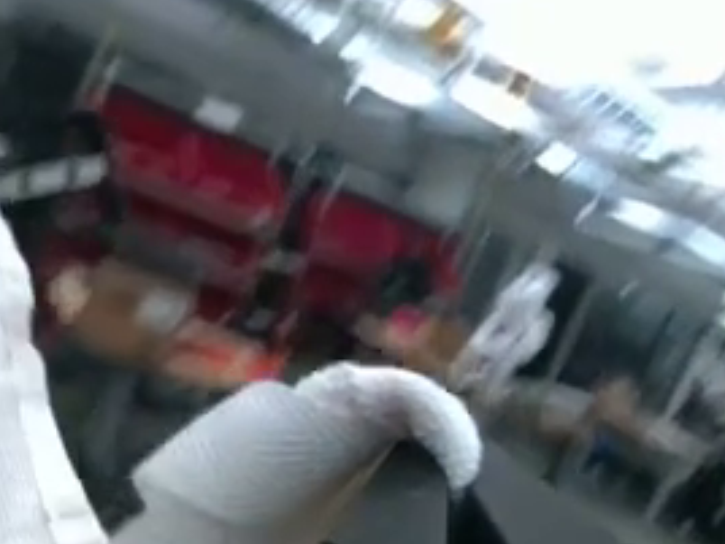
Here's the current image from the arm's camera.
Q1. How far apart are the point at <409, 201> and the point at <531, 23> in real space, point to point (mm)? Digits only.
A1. 1119

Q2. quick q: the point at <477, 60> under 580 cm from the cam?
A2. yes

